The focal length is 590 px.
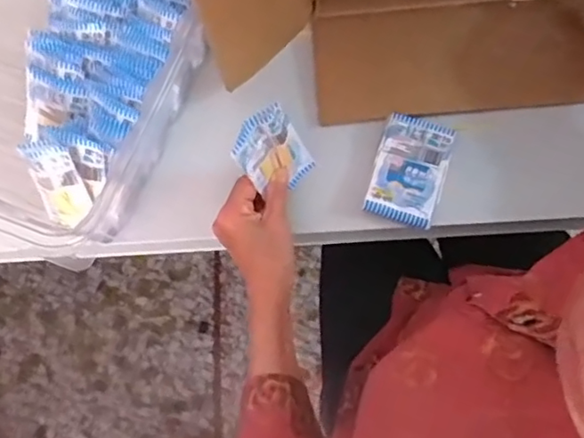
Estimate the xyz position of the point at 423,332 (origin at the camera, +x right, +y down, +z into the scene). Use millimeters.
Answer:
(86, 74, 384)

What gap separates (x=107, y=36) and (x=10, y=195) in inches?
7.52

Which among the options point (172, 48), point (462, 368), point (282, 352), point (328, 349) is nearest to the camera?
point (462, 368)

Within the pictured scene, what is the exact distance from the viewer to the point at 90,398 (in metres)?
1.220

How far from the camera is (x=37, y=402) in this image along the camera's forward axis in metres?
1.222

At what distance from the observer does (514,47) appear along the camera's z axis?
0.625 meters

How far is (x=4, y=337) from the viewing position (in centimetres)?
127.3

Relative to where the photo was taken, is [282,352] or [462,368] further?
[282,352]

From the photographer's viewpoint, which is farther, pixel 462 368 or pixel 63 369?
pixel 63 369

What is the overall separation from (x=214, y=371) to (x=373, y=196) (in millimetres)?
760

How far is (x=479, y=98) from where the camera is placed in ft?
1.995

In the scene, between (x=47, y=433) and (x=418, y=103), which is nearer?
(x=418, y=103)

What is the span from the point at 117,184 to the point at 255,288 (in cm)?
16.6

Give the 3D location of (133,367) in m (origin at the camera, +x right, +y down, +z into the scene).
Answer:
(-0.326, 0.306, 1.228)

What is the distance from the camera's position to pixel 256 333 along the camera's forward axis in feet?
1.644

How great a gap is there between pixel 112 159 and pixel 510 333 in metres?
0.374

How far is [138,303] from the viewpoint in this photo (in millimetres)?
1267

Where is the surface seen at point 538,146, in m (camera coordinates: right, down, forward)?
(0.260, -0.077, 0.620)

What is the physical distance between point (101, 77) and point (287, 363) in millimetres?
320

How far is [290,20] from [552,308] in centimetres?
42.4

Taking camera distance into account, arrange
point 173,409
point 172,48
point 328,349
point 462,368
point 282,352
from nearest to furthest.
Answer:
1. point 462,368
2. point 282,352
3. point 172,48
4. point 328,349
5. point 173,409

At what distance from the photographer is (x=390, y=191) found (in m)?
0.584

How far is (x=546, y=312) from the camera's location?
13.88 inches
